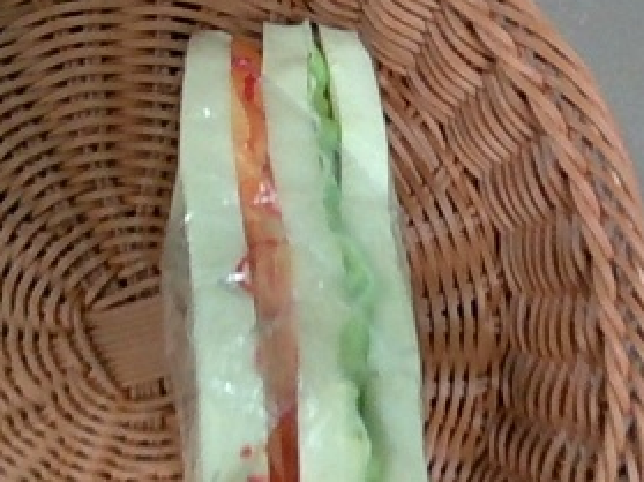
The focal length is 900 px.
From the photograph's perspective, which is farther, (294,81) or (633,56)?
(633,56)

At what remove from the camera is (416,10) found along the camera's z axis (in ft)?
0.75

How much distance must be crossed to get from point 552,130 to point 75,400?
16.8cm

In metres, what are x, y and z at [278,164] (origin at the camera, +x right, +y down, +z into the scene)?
(-0.009, -0.017, 0.208)

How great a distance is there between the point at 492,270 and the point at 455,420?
0.158 feet

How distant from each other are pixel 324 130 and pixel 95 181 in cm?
8.9

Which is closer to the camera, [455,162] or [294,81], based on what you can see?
[294,81]

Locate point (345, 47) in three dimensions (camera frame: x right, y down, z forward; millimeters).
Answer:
(6, -49, 229)

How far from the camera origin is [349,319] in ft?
0.60

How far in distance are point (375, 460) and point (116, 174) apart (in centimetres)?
13.5

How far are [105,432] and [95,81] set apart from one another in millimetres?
107

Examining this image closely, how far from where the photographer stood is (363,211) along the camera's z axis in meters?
0.20

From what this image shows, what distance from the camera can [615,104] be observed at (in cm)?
26.6

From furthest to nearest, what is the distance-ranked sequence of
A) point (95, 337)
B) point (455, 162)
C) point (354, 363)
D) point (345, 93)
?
point (95, 337)
point (455, 162)
point (345, 93)
point (354, 363)

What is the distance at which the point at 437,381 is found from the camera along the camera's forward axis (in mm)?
269

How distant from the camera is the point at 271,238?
19.5 centimetres

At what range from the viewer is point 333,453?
16.7 cm

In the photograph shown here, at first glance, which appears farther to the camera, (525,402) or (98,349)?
(98,349)

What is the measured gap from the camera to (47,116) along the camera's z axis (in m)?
0.27

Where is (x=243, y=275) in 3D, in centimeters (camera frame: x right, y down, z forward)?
(-1.6, 0.7, 18.9)

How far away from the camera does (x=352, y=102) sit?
0.22 m

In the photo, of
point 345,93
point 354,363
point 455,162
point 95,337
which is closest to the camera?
point 354,363

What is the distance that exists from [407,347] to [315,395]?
24 mm
